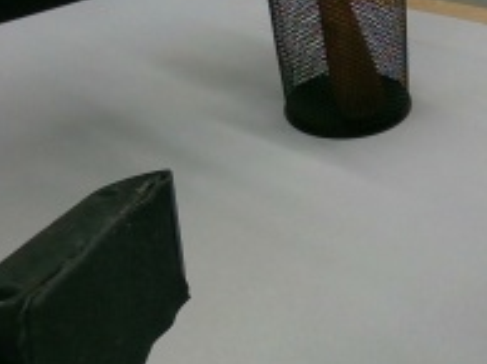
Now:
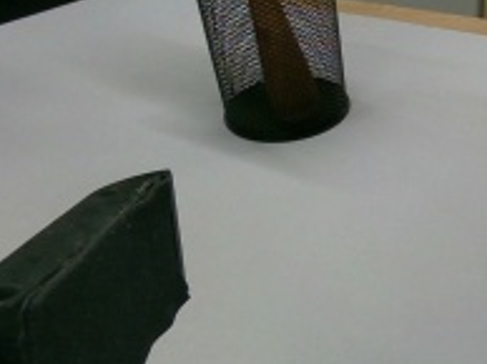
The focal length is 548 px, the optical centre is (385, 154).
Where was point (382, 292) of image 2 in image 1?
[455, 299]
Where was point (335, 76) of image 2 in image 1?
[399, 74]
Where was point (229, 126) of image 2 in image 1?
[291, 121]
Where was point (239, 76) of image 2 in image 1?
[298, 69]
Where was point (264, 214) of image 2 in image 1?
[330, 212]
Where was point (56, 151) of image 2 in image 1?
[119, 137]
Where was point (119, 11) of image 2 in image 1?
out of view
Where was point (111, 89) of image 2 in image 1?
[170, 76]
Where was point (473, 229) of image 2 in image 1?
out of view
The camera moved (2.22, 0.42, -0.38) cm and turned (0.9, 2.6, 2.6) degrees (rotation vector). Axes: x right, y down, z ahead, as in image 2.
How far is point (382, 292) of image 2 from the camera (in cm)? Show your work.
Same point in image 1: (455, 299)
Lens distortion: small
Corrected for the turn = (455, 299) rotated by (-0.9, -2.6, -2.6) degrees = (437, 305)
Shift in x = 437 - 382 = 55 px
Pixels from centre = 437 - 385 = 52 px
Depth = (focal length · move right - pixels from centre · move ahead) / shift = (548 · 2.22 - 52 · (-0.38)) / 55 = (1216.56 - (-19.76)) / 55 = 1236.32 / 55 = 22.5 cm
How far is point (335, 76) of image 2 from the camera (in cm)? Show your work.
Same point in image 1: (399, 74)
Lens distortion: small
Corrected for the turn = (399, 74) rotated by (-0.9, -2.6, -2.6) degrees = (371, 83)
Shift in x = 371 - 335 = 36 px
Pixels from centre = 371 - 385 = -14 px
Depth = (focal length · move right - pixels from centre · move ahead) / shift = (548 · 2.22 - (-14) · (-0.38)) / 36 = (1216.56 - 5.32) / 36 = 1211.24 / 36 = 33.6 cm
